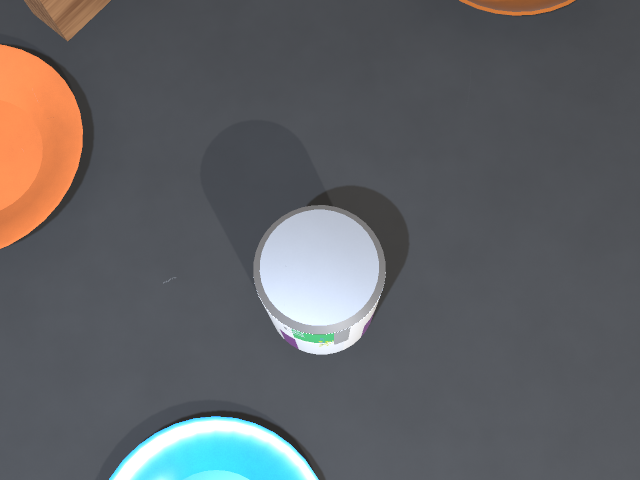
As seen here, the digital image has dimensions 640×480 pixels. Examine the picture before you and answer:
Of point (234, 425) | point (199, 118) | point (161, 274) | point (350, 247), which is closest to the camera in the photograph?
point (350, 247)

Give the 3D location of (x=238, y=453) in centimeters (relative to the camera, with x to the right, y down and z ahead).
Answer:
(-5.3, 14.0, 44.5)

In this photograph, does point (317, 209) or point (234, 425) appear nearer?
point (317, 209)

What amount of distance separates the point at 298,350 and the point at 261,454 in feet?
0.240

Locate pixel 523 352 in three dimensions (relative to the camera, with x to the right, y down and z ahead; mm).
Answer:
(140, 78, 470)

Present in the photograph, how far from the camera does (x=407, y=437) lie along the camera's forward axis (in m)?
0.456

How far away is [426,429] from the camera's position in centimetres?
45.8

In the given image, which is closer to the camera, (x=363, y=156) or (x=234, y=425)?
(x=234, y=425)

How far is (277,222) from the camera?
38.6 centimetres

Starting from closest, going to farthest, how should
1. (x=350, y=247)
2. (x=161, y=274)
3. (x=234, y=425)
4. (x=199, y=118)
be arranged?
(x=350, y=247)
(x=234, y=425)
(x=161, y=274)
(x=199, y=118)

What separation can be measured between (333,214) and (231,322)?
0.138m

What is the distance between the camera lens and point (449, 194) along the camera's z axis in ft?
1.648

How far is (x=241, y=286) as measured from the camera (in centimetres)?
48.6

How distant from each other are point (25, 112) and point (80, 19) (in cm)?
8.6

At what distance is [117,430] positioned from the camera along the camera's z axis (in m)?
0.461

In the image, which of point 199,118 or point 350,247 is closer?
point 350,247

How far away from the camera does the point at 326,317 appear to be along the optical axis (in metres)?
0.368

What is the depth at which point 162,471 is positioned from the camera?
44.3 centimetres

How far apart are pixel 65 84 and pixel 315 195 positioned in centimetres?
20.3

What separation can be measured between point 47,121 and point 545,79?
0.382m

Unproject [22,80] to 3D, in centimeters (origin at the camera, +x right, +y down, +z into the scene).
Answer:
(-22.6, -12.1, 51.8)

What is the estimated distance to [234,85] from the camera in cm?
52.9

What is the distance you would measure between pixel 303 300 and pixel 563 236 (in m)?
0.224
